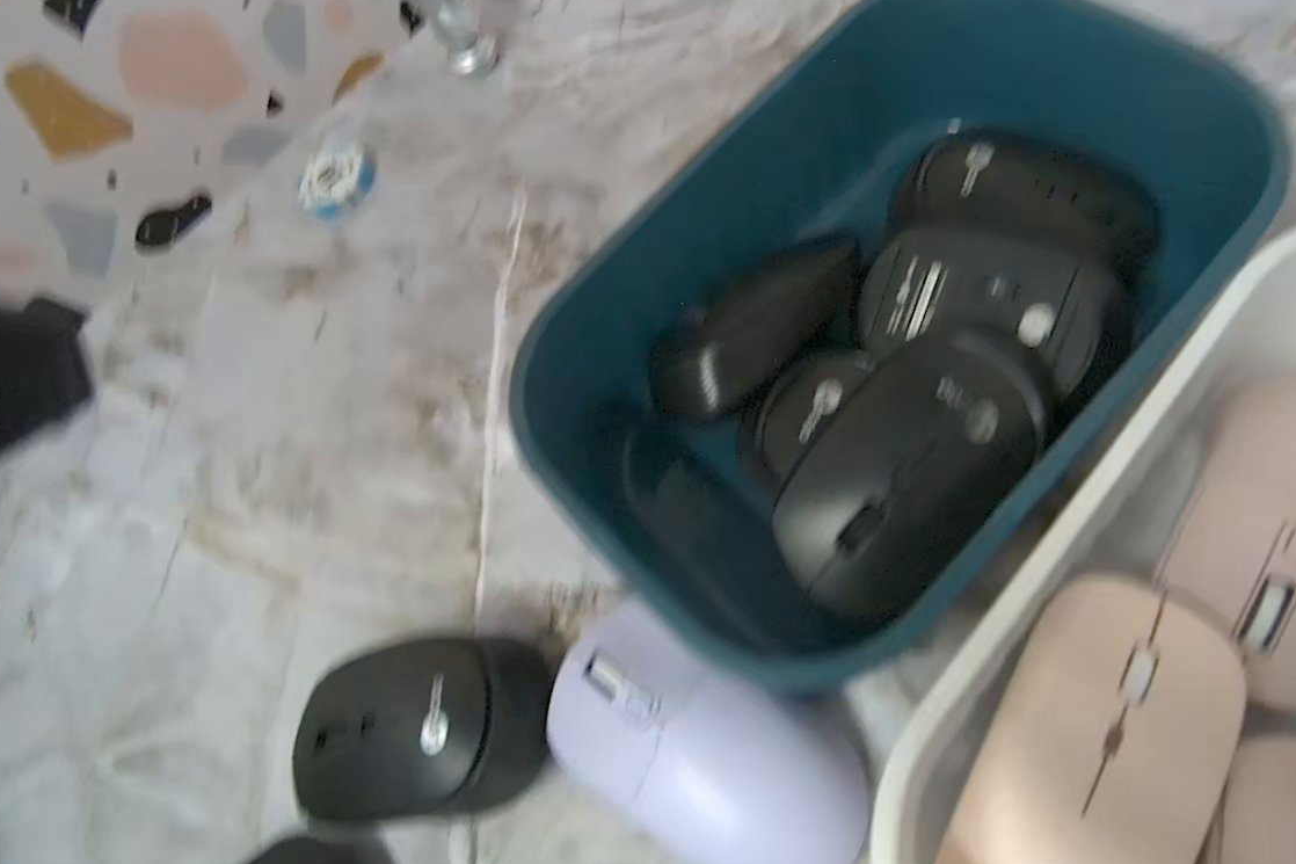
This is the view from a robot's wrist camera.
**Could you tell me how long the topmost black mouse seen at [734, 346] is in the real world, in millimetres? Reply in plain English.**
Taking its longest dimension, the topmost black mouse seen at [734, 346] measures about 89 mm.

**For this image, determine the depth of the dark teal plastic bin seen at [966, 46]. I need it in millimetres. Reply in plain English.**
The dark teal plastic bin seen at [966, 46] sits 303 mm from the camera.

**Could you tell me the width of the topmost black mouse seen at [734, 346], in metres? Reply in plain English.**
To grasp the topmost black mouse seen at [734, 346], the gripper must open about 0.034 m.

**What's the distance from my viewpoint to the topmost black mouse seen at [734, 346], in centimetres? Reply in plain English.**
The topmost black mouse seen at [734, 346] sits 26.7 cm from the camera.

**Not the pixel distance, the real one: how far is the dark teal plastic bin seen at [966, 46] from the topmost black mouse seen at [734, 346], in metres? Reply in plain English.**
In the real scene, the dark teal plastic bin seen at [966, 46] and the topmost black mouse seen at [734, 346] are separated by 0.150 m, point to point.

